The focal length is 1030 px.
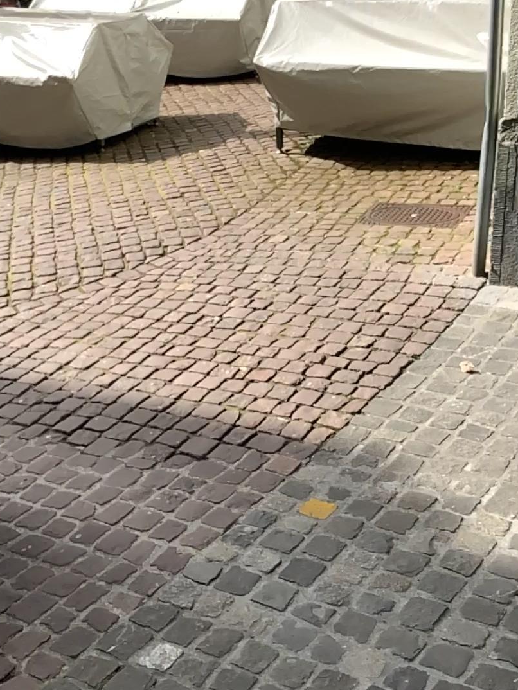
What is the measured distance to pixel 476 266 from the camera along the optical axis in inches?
175

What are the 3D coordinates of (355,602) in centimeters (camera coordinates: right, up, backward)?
(24, -64, -254)

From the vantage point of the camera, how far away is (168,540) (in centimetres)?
287

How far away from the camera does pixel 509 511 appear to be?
287 cm

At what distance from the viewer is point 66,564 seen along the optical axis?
279cm

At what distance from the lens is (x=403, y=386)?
3.66 meters

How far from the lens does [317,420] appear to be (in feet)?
11.4

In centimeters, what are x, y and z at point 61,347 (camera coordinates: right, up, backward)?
(-80, -1, -421)

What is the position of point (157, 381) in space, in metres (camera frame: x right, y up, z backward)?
(-0.38, -0.14, -3.86)

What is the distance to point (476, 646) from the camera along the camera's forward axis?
2351 mm

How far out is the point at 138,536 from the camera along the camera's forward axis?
2.91 m

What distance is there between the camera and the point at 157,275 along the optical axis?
4923mm
